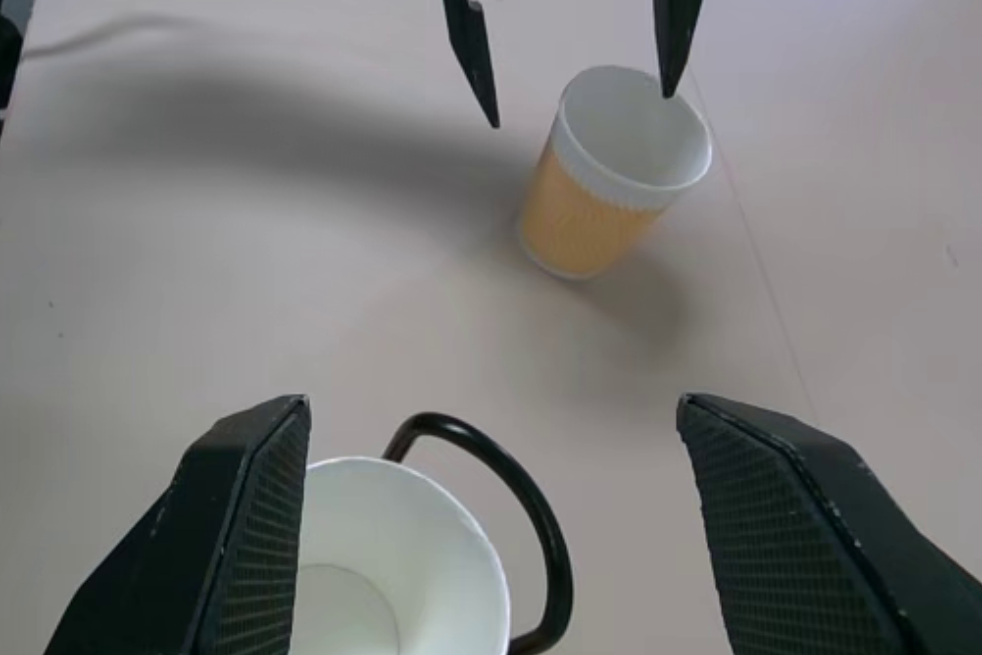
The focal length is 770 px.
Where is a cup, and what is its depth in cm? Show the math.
Pixel: (628, 148)
Edges: (521, 241), (669, 98)
Span in pixels = sqrt((669 - 521)^2 + (241 - 98)^2) = 206 px
Physical span: about 9.4 cm
Depth = focal length * physical span / span in pixels = 770 * 9.4 / 206 = 35.1 cm
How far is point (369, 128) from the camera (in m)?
0.400
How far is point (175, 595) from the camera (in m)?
0.063
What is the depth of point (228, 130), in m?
0.380
